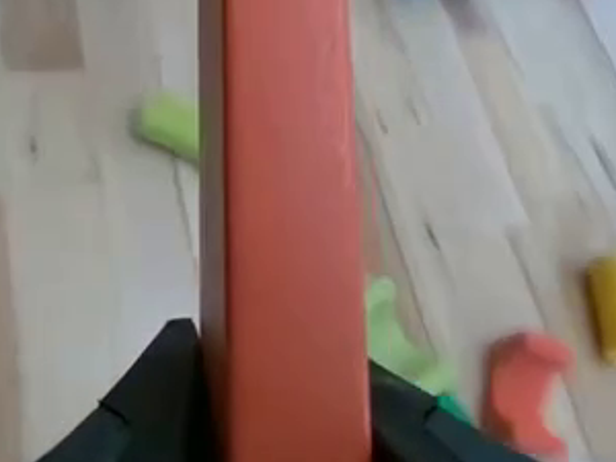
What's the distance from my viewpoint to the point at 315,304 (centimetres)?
7.3

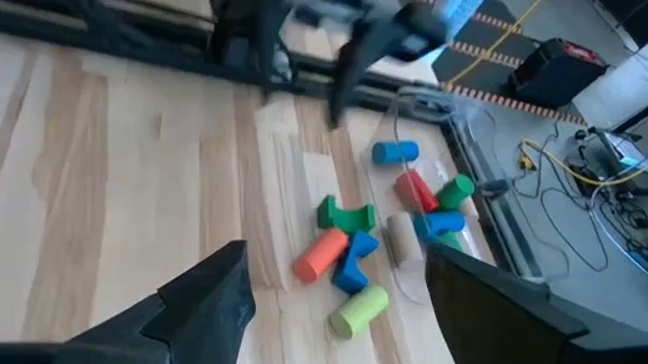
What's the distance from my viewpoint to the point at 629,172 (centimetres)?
277.9

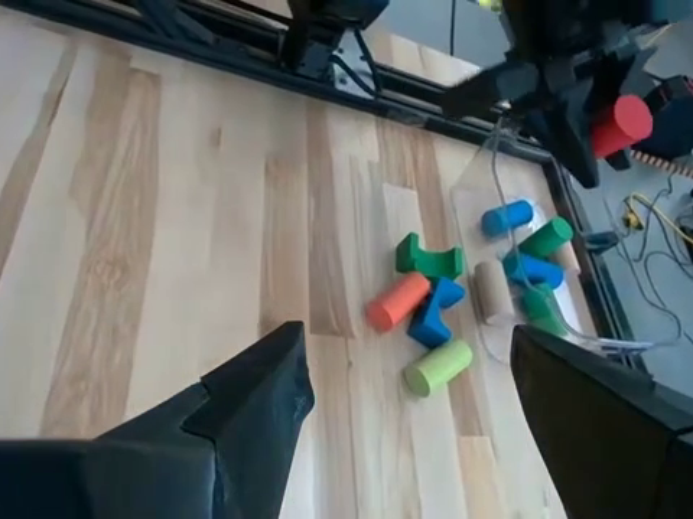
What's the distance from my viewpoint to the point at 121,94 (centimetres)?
44.0

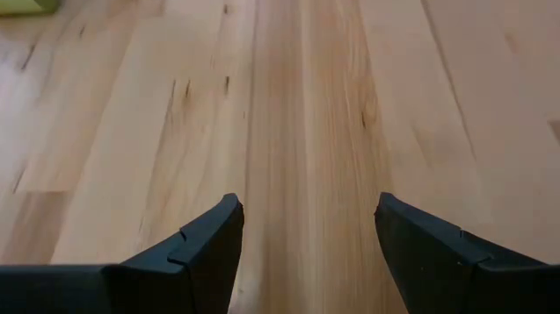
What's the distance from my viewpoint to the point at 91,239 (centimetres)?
14.6

